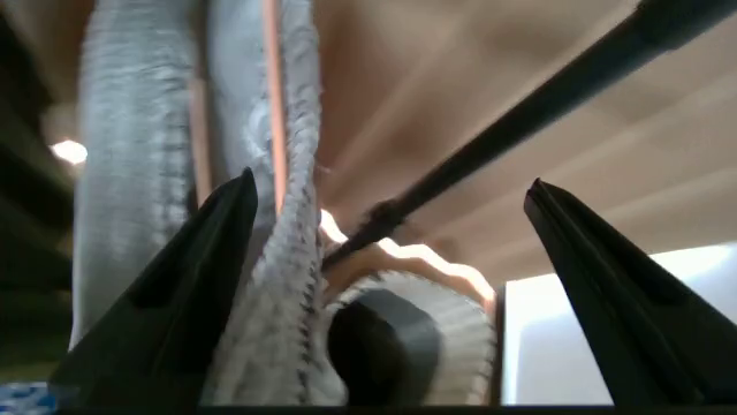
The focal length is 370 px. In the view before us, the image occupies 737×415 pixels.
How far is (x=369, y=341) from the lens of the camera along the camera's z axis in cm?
102.3

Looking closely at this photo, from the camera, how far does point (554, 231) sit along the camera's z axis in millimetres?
201

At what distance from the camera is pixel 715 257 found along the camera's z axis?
73.2 cm

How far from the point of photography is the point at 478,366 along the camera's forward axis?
0.783 meters

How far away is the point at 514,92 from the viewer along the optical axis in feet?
1.979

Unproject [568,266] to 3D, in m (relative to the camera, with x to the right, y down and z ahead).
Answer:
(0.101, 0.030, 0.186)

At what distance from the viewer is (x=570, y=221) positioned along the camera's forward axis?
194 millimetres

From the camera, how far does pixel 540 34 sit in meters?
0.486

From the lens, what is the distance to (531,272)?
1138mm

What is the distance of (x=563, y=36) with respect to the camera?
1.595 ft
